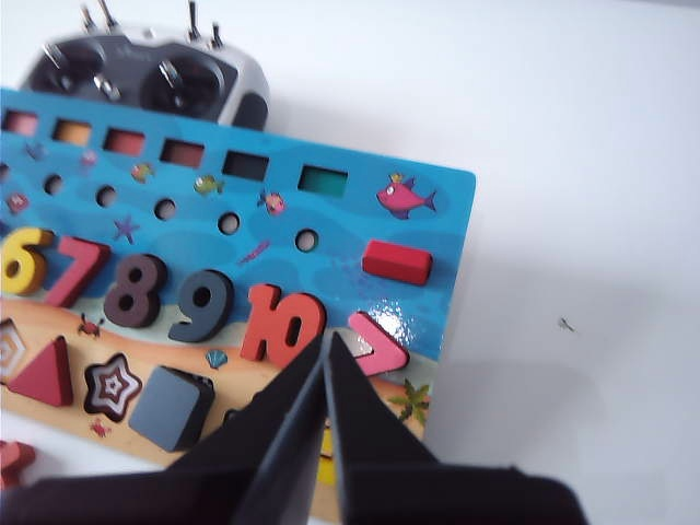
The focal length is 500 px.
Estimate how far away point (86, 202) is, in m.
0.28
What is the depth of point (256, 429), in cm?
7.7
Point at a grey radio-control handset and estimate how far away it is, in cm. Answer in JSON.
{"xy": [154, 77], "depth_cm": 31.2}
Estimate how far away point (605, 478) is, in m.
0.23
